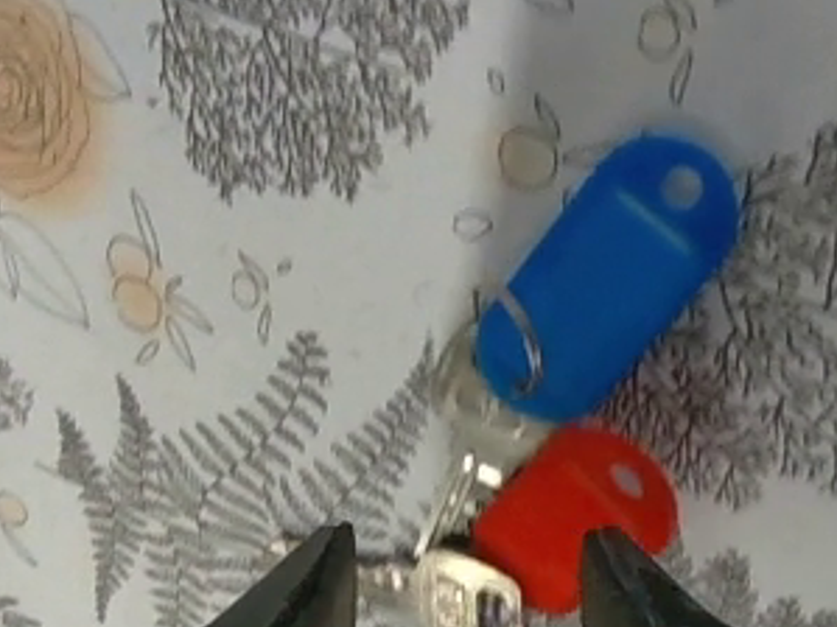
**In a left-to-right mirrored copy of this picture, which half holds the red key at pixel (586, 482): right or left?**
left

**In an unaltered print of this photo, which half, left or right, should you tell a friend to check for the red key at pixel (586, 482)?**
right

